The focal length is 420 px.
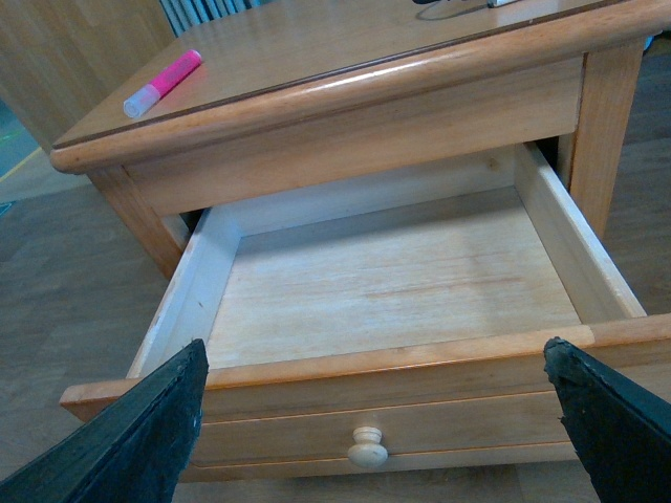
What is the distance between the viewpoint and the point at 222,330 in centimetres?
41.7

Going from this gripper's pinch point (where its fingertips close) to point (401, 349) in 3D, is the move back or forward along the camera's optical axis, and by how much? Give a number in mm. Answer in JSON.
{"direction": "forward", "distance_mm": 128}

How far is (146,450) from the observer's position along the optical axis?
76 millimetres

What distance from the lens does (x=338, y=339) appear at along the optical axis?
1.237 feet

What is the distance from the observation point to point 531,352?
0.690 feet

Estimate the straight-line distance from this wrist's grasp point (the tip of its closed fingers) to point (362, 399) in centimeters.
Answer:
15.8

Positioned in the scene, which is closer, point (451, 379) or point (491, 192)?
point (451, 379)

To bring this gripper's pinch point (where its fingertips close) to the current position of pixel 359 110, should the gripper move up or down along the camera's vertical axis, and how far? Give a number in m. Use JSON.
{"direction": "up", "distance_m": 0.133}

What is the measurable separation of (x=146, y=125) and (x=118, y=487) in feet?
1.06

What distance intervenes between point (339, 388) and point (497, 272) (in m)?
0.21

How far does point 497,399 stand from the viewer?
239 mm

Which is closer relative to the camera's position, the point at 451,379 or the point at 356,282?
the point at 451,379

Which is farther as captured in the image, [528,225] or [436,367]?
[528,225]

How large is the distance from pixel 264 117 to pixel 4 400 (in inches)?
38.09

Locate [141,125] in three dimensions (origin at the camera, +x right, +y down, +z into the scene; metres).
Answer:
(-0.157, -0.106, 0.334)

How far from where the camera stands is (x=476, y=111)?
315 mm

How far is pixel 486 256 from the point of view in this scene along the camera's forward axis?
40.1 cm

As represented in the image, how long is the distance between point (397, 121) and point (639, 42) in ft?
0.55

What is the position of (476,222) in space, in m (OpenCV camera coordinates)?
(0.147, -0.036, 0.439)

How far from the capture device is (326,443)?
0.933 feet

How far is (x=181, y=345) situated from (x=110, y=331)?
731 millimetres

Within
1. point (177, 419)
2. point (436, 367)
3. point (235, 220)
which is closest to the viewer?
point (177, 419)

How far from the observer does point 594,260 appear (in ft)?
0.93

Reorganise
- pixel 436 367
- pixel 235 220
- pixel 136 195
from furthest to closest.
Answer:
pixel 235 220
pixel 136 195
pixel 436 367

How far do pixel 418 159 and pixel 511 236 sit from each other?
0.451ft

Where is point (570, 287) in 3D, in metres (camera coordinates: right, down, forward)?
(0.188, 0.025, 0.333)

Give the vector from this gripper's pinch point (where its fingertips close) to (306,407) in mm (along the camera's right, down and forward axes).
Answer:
(-26, 69, 153)
